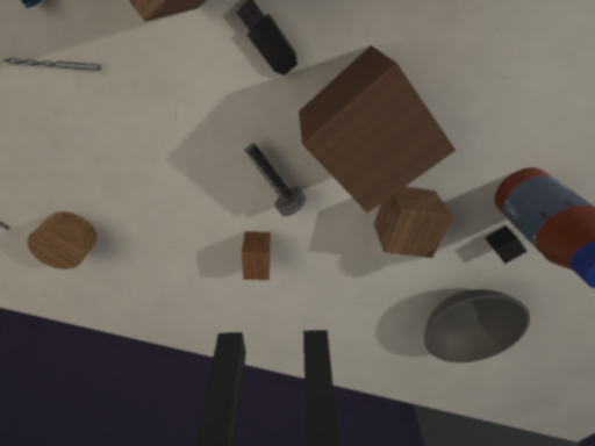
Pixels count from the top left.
The block located at x=372, y=130 sits on which side of the fingers, left or right? Right, as far as I can tell.
State the lateral offset of the bolt located at x=287, y=196 with respect to the gripper tips. (Unit: cm) Roughly 0.3 cm to the right.
Which of the cylinder and the block located at x=413, y=222 sits nearer to my fingertips? The block.
In order to align with the drill bit, should the arm translate left or right? Pretty sure it's left.
Horizontal alignment with the bottle requires moving which way, left or right? I'm going with right.
Side offset from my fingertips to the USB stick in cm? About 0.7 cm to the left, I think.
Camera view: the block located at x=256, y=254 left or right of the gripper? It's left for the block located at x=256, y=254.
how far till the fingertips are even with the drill bit
(Unit: cm) About 15.6 cm along the axis.
